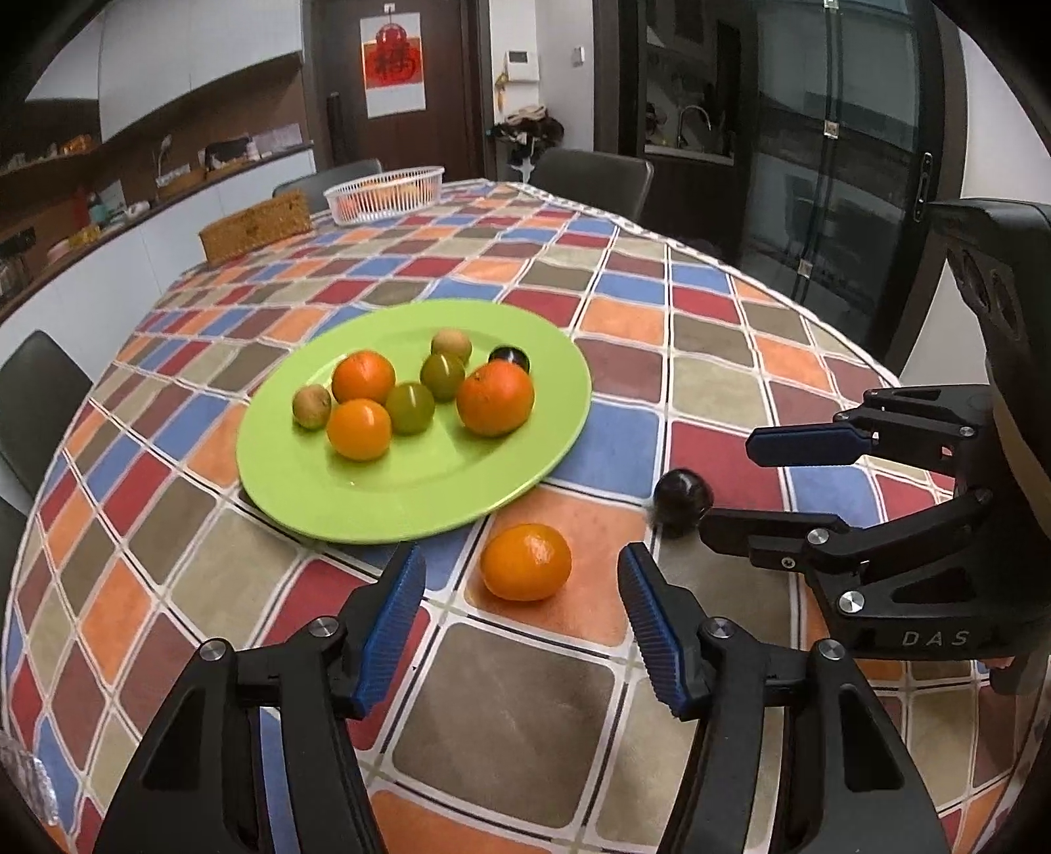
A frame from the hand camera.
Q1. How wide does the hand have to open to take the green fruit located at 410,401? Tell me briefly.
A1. Something like 26mm.

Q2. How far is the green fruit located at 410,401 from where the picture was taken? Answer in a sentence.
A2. The depth is 211mm.

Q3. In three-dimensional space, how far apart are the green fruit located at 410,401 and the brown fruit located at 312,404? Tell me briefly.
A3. Roughly 63mm.

